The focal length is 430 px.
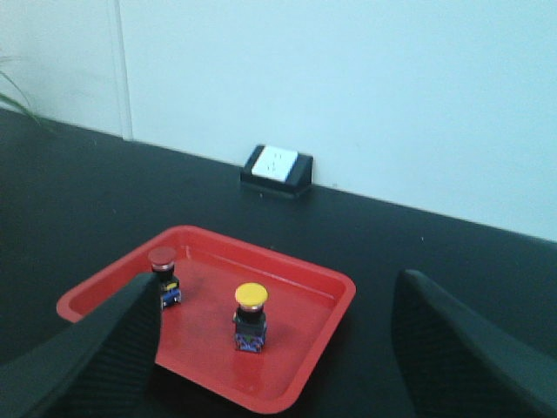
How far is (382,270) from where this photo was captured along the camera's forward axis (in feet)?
2.298

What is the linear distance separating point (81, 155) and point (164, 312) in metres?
0.695

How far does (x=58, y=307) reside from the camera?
21.13 inches

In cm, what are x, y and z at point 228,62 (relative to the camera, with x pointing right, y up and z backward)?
(-11.6, 31.1, -101.0)

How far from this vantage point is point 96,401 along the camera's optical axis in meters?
0.079

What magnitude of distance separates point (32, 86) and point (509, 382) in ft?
5.208

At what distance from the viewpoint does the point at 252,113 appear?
103.0 cm

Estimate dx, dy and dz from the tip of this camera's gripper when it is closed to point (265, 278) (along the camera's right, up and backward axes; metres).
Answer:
(-0.020, -0.097, -0.539)

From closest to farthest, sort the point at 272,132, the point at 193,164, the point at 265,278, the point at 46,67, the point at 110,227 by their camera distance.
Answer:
1. the point at 265,278
2. the point at 110,227
3. the point at 272,132
4. the point at 193,164
5. the point at 46,67

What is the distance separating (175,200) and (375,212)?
41.7cm

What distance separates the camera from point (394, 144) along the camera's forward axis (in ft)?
2.933

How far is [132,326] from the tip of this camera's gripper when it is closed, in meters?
0.040

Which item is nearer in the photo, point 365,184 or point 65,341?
point 65,341

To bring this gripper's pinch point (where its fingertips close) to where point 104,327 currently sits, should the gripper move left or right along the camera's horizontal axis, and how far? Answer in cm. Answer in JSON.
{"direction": "left", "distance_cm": 3.5}

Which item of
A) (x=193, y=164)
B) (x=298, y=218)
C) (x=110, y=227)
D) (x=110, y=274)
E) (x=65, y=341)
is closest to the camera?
(x=65, y=341)

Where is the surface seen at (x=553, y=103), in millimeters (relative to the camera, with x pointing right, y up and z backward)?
(469, 157, -738)

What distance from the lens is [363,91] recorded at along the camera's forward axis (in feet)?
2.899

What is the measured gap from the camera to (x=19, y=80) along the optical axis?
1.401 metres

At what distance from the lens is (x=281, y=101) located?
982 millimetres

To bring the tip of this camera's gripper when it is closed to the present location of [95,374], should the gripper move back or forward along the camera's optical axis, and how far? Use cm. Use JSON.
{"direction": "back", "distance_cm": 4.1}

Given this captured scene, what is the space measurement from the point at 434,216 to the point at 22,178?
897 mm

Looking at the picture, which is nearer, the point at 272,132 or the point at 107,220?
the point at 107,220

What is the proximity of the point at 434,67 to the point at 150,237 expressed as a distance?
60.4 cm

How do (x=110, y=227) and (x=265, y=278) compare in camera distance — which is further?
(x=110, y=227)

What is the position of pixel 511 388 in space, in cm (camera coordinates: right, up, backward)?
(3.6, -3.0, -6.6)

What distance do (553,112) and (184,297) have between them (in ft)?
2.235

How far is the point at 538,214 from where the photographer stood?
0.814 m
